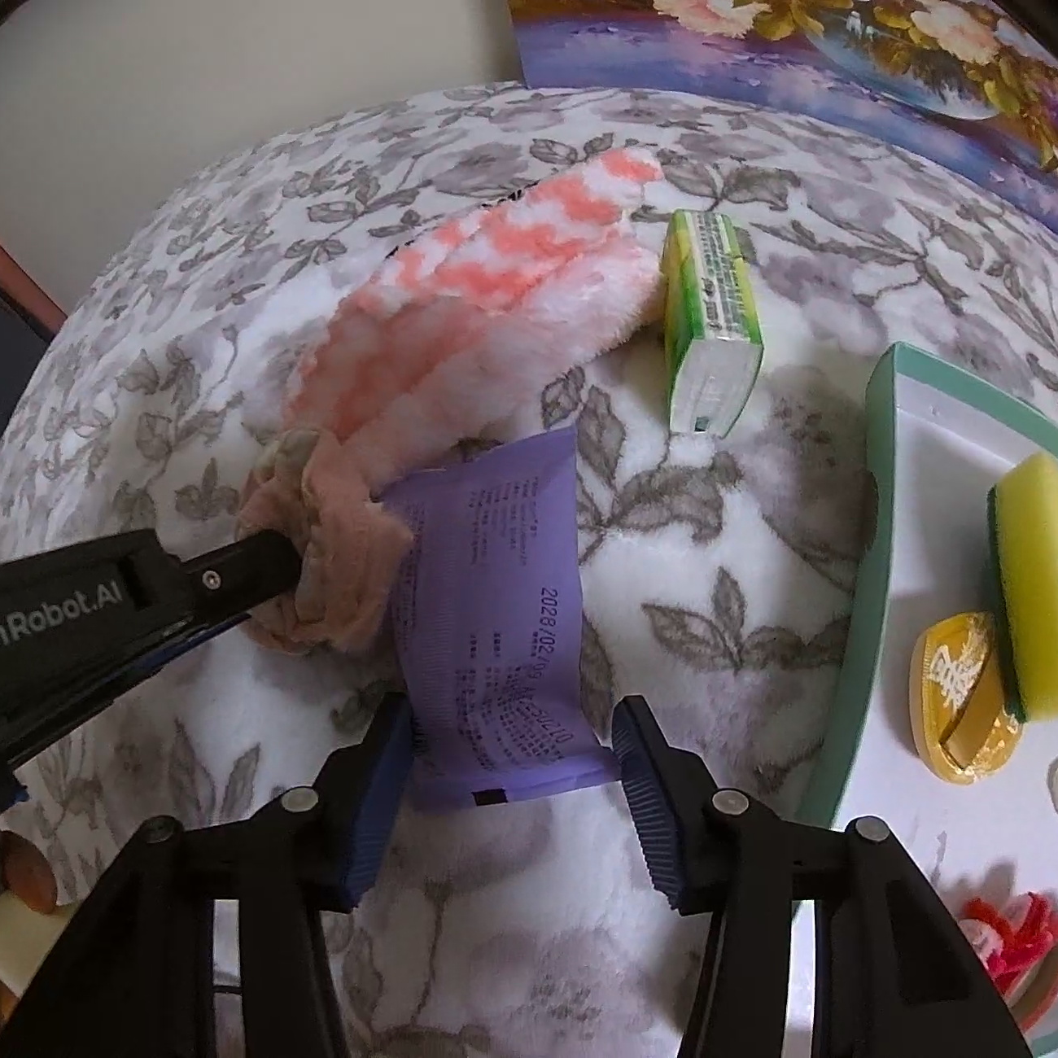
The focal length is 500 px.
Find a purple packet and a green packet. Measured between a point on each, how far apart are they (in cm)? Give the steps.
Purple packet: at (488, 592), depth ≈ 11.7 cm
Green packet: at (710, 328), depth ≈ 10.7 cm
Offset across the image ≈ 8.6 cm
Depth offset = 11.7 - 10.7 = 1.0 cm
Straight-line distance = sqrt(offset across the image^2 + depth offset^2) = sqrt(8.6^2 + 1.0^2) = 8.7 cm
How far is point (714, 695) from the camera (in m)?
0.127
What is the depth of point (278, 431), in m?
0.190
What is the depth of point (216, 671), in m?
0.163
